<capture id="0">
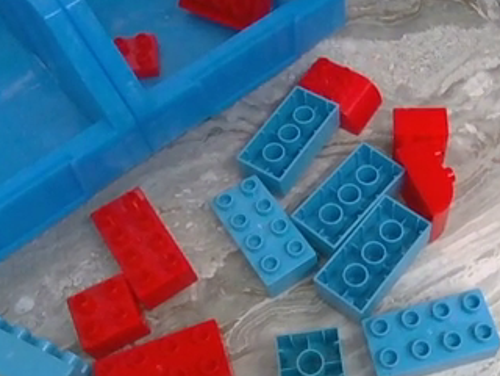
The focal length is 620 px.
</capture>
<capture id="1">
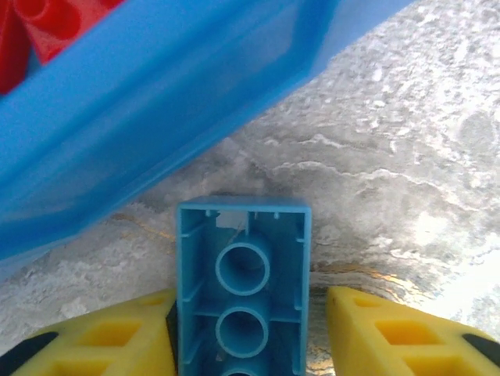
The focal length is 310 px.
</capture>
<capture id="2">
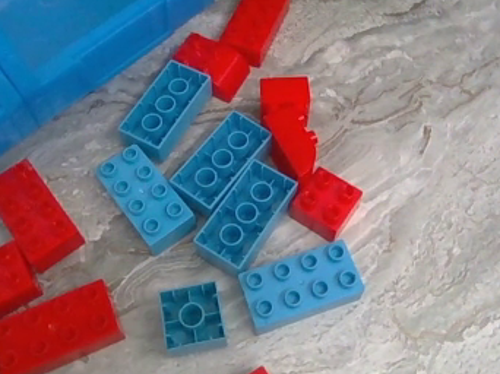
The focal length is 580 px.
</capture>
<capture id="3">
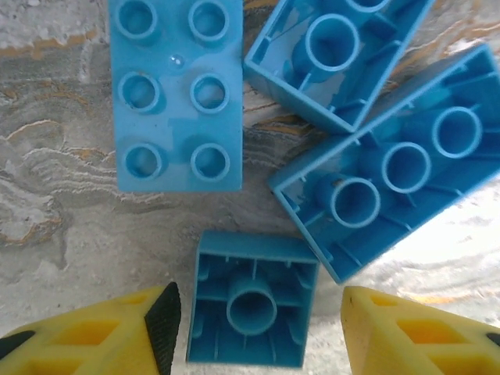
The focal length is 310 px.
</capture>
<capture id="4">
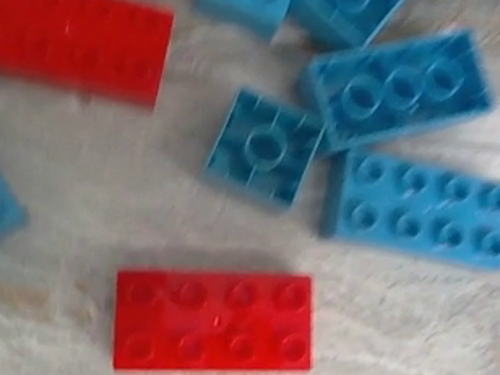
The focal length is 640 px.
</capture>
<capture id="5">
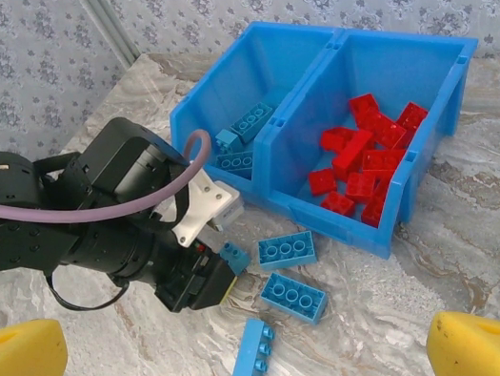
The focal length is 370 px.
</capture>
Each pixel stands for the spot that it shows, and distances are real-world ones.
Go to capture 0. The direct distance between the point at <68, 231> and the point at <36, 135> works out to 7.8 cm.
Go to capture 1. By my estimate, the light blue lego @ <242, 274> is 8.0 cm from the camera.
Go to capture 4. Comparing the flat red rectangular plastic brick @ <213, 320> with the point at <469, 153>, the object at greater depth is the point at <469, 153>.
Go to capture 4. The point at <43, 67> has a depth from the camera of 20.4 cm.
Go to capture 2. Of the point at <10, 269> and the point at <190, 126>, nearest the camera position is the point at <10, 269>.
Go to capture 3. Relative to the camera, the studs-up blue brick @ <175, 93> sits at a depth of 7.4 cm.
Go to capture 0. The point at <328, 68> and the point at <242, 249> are 13.6 cm apart.
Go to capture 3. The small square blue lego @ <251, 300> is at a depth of 8.7 cm.
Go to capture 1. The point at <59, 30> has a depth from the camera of 7.5 cm.
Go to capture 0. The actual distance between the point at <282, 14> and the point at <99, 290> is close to 19.0 cm.
